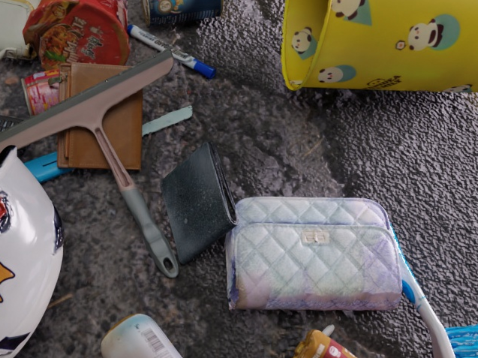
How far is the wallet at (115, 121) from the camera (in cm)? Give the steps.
Edges: (100, 64), (100, 169)
Actual size across the line of sight: about 13.0 cm
Apparent size = 169 - 64 = 105 px
Focal length: about 690 px
Depth = focal length * actual size / apparent size = 690 * 13.0 / 105 = 85.4 cm
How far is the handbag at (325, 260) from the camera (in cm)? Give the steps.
Edges: (226, 255), (400, 255)
Actual size across the line of sight: about 20.3 cm
Apparent size = 400 - 226 = 174 px
Depth = focal length * actual size / apparent size = 690 * 20.3 / 174 = 80.5 cm
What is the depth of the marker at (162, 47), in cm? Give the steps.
Edges: (127, 27), (214, 75)
Actual size across the line of sight: about 14.0 cm
Apparent size = sqrt((214 - 127)^2 + (75 - 27)^2) = 99 px
Depth = focal length * actual size / apparent size = 690 * 14.0 / 99 = 97.6 cm
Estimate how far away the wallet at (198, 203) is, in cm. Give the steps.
Edges: (206, 142), (182, 264)
Actual size across the line of sight: about 14.8 cm
Apparent size = sqrt((206 - 182)^2 + (264 - 142)^2) = 124 px
Depth = focal length * actual size / apparent size = 690 * 14.8 / 124 = 82.4 cm
